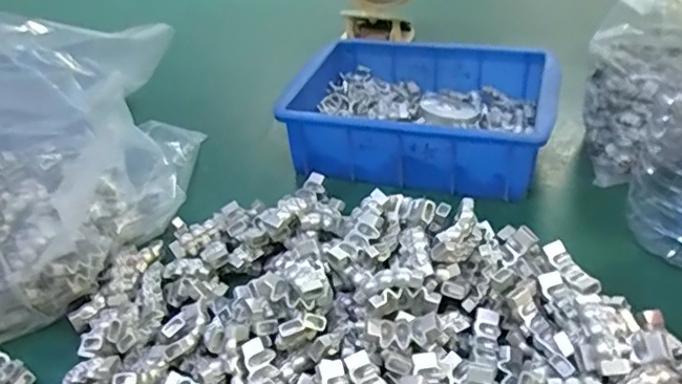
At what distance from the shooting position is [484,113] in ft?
1.93

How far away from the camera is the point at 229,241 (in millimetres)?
483

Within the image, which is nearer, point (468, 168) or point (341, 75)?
point (468, 168)

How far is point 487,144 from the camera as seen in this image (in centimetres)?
48.5

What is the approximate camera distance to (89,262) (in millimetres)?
433

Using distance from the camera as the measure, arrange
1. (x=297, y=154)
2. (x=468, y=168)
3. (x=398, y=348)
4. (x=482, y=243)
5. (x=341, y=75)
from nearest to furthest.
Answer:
(x=398, y=348)
(x=482, y=243)
(x=468, y=168)
(x=297, y=154)
(x=341, y=75)

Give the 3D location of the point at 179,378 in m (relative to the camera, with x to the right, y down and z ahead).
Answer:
(-0.103, 0.119, 0.374)

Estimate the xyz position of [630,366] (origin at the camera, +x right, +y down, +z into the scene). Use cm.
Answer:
(15.8, 9.5, 31.9)

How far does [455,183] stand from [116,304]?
295 millimetres

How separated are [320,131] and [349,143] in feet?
0.10

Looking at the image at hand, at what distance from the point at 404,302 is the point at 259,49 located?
42.48 inches

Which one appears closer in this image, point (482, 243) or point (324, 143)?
point (482, 243)

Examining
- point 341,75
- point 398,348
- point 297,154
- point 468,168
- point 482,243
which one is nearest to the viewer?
point 398,348

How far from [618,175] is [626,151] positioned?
0.02 metres

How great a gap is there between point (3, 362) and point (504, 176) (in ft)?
1.33

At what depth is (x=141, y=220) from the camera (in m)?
0.47

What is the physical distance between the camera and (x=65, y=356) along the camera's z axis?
0.40 metres

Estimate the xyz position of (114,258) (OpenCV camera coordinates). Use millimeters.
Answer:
(-170, 50, 439)

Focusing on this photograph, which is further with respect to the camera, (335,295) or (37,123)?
(37,123)

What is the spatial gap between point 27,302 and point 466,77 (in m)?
0.47

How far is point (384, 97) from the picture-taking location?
612 millimetres

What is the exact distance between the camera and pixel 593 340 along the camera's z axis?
0.33 meters

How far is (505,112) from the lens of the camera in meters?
0.60
